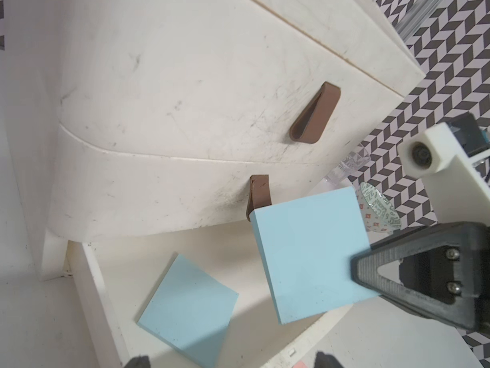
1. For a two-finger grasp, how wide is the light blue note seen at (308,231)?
79 millimetres
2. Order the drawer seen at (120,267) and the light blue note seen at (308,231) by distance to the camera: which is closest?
the light blue note
